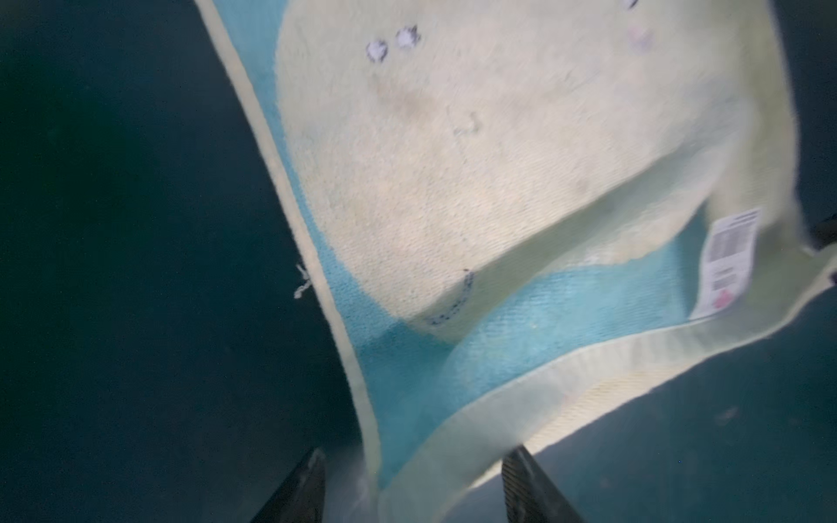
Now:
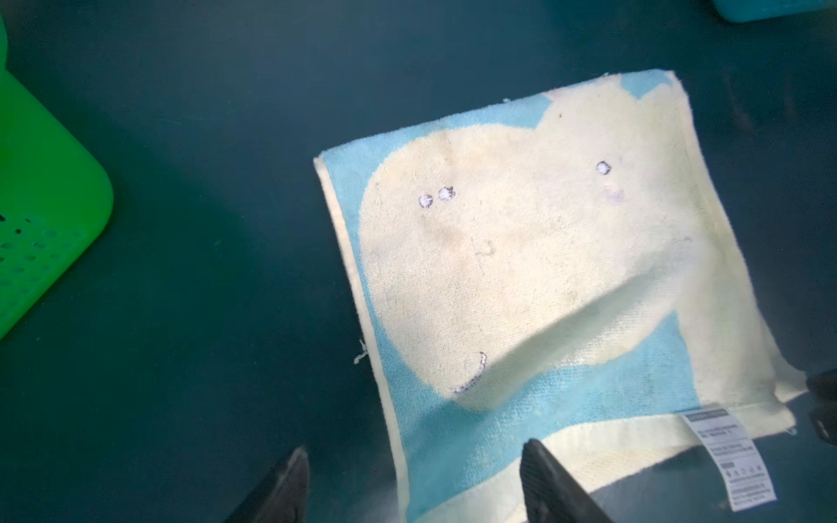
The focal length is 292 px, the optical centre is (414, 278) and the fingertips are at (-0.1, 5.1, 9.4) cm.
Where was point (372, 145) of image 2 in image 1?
out of view
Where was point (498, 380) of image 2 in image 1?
[488, 303]
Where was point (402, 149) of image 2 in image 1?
out of view
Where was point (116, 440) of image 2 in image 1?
out of view
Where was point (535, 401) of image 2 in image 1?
[531, 310]
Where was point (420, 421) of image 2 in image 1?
[390, 364]
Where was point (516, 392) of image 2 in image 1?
[507, 303]
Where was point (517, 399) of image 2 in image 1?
[508, 307]
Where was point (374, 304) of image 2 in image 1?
[313, 213]
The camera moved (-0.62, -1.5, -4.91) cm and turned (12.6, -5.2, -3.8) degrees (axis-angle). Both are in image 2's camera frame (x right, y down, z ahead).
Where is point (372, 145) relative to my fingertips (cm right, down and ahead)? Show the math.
In image 1: out of view, so can't triangulate
Depth ≈ 19.9 cm
Right of the camera ≈ -2.9 cm
Down from the camera ≈ -8.4 cm
From the fingertips = (right, down, depth) − fingertips = (-2.9, -8.4, 19.9) − (-0.1, 5.1, 9.4) = (-2.8, -13.5, 10.5) cm
If I closed now, would that point be between the fingertips? no
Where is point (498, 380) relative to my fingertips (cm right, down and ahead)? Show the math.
In image 1: (488, 303)
Lens distortion: small
Corrected for the turn = (488, 303) rotated by (-12.6, 5.2, 3.8) degrees = (517, 378)
Disparity in x = 517 − 498 = 19 px
Pixels from centre = 517 − 414 = 103 px
Depth = (focal length × move right − pixels from centre × move ahead) / disparity = (292 × (-0.62) − 103 × (-4.91)) / 19 = (-181.04 − (-505.73)) / 19 = 324.69 / 19 = 17.1 cm
Right of the camera ≈ 4.9 cm
Down from the camera ≈ 5.6 cm
From the fingertips = (right, down, depth) − fingertips = (4.9, 5.6, 17.1) − (-0.1, 5.1, 9.4) = (5.0, 0.5, 7.7) cm
If I closed now, would that point be between the fingertips? no
